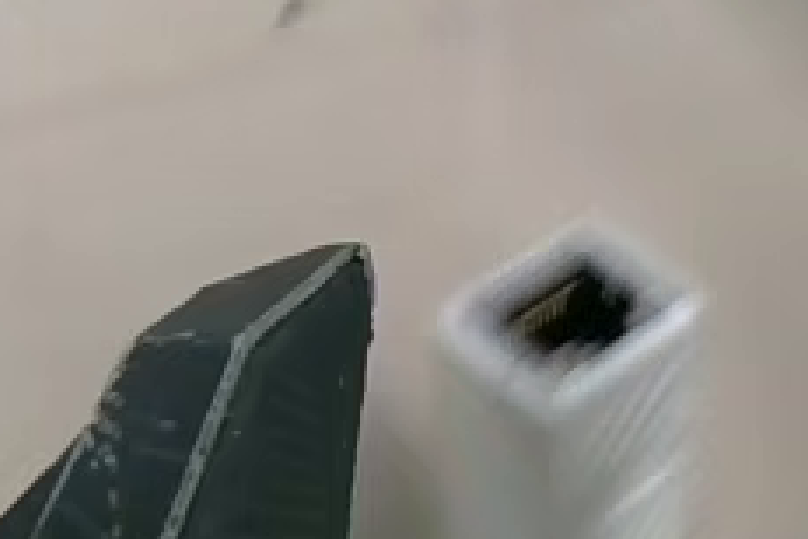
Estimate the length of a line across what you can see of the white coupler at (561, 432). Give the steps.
True size ≈ 2.2 cm
Edges: (445, 432), (690, 432)
Apparent size = 690 - 445 = 245 px
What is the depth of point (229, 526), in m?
0.07
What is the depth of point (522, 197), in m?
0.18
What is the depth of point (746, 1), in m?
0.23
